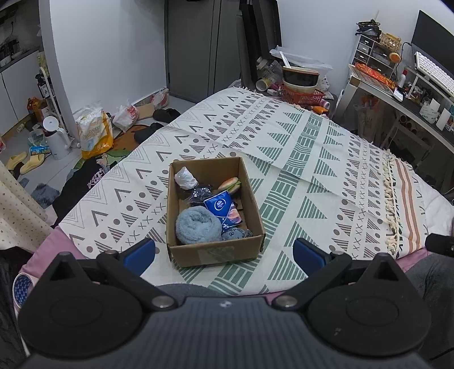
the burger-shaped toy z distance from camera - 44.4 centimetres.
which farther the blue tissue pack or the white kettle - The white kettle.
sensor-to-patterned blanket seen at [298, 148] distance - 62.1 centimetres.
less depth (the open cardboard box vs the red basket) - The open cardboard box.
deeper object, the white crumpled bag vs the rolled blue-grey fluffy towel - The white crumpled bag.
